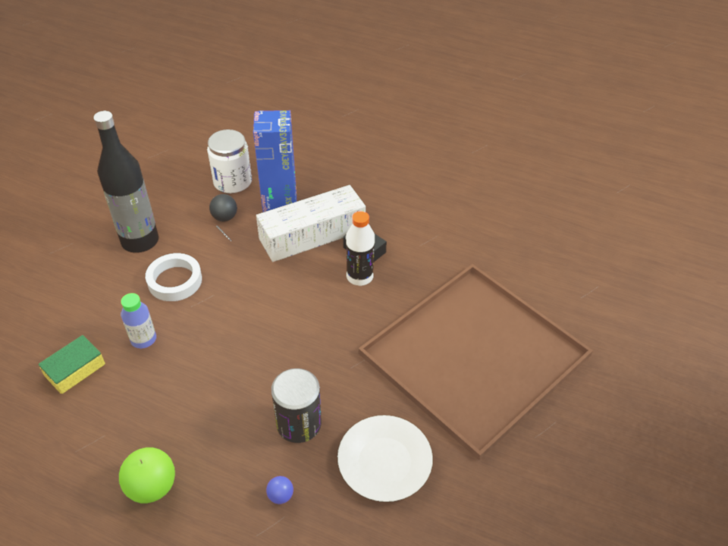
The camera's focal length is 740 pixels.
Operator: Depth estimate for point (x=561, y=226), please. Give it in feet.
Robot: approximately 5.1 feet
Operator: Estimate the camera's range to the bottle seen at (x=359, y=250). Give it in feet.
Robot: approximately 4.4 feet
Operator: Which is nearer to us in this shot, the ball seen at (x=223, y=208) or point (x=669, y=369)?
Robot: point (x=669, y=369)
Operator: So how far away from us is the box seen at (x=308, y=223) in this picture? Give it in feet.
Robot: approximately 4.7 feet
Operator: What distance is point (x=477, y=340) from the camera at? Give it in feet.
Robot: approximately 4.4 feet
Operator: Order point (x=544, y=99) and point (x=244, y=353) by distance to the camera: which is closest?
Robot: point (x=244, y=353)
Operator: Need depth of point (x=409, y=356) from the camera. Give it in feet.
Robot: approximately 4.3 feet
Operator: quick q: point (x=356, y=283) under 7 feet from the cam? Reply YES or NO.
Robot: YES
